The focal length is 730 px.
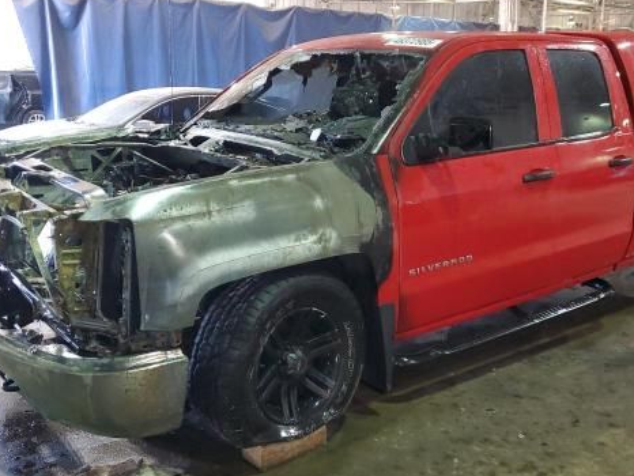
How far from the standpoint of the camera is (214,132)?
4.11 m

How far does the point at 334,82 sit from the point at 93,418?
223 centimetres

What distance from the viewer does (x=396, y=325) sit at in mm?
3413

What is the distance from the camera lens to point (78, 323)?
2.83 m

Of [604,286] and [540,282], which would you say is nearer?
[540,282]

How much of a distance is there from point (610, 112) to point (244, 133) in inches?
83.2

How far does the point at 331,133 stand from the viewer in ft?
11.4

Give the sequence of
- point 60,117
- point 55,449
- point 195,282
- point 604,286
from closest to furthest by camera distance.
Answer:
point 195,282 < point 55,449 < point 604,286 < point 60,117

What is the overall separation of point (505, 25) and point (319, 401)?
405 inches

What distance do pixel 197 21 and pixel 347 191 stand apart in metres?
9.57

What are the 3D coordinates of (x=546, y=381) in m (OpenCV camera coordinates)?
(1.30, 0.81, 4.02)

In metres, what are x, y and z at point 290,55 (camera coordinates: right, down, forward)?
(-0.16, -1.10, 4.43)

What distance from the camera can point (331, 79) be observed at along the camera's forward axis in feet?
13.3

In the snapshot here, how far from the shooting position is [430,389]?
3.92m

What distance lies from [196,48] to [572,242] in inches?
358

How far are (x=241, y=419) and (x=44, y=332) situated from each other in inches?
43.9

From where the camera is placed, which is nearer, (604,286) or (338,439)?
(338,439)

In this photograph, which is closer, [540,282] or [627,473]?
[627,473]

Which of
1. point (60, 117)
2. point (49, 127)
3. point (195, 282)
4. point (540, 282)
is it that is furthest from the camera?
point (60, 117)

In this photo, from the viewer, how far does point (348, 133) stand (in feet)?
11.1

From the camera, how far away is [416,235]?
330 centimetres

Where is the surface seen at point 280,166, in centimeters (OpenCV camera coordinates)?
(-15, -30, 310)

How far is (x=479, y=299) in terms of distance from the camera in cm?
372
